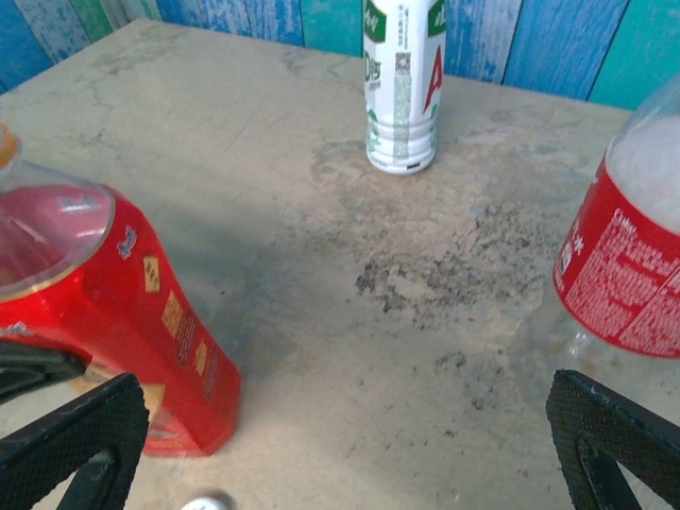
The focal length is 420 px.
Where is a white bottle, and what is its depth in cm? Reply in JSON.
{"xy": [405, 31], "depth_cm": 29.4}
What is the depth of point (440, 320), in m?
0.30
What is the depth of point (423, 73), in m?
0.32
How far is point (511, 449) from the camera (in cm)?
24.3
